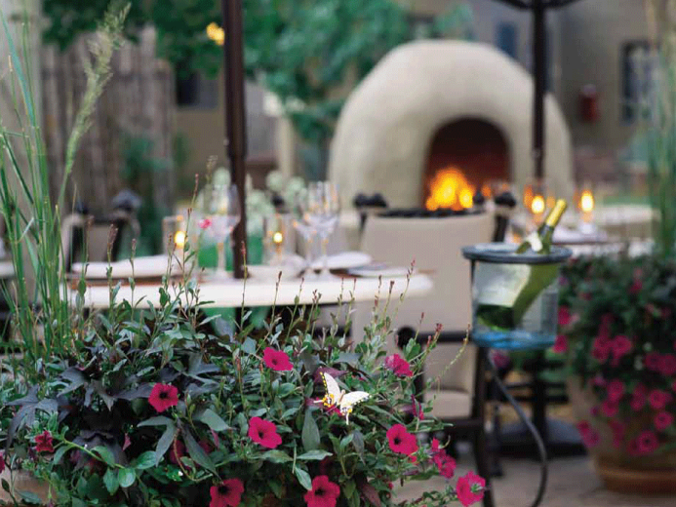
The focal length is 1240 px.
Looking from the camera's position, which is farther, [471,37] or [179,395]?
[471,37]

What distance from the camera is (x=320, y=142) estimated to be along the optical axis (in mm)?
12794

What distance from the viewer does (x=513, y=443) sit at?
15.3ft

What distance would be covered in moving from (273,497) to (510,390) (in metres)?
3.34

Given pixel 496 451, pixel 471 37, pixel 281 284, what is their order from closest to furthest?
pixel 281 284
pixel 496 451
pixel 471 37

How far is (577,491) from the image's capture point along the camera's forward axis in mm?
4109

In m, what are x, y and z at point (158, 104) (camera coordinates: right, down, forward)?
(-1.53, -1.27, 10.63)

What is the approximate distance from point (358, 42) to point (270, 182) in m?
6.33

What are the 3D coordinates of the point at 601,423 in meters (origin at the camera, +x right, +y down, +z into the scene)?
(0.85, 0.55, 3.99)

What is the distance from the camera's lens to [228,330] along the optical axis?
2.01m

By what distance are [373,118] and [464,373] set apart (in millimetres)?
5501

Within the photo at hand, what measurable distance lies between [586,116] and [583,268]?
629 inches

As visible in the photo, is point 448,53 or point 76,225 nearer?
point 76,225

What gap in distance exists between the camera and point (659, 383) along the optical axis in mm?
3869

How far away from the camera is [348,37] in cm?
1205

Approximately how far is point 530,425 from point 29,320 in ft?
5.18

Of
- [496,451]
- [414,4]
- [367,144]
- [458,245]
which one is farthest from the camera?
[414,4]

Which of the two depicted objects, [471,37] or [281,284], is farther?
[471,37]

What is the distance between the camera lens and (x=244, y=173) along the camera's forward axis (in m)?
3.40

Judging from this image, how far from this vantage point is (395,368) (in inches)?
77.4

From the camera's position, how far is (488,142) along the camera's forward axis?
9.47 metres

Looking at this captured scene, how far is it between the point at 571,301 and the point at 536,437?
3.06ft

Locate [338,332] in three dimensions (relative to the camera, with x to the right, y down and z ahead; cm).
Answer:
(0, 25, 397)
